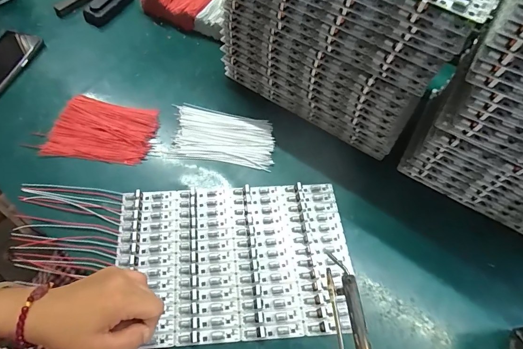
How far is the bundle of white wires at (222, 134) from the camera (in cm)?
53.4
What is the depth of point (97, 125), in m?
0.518
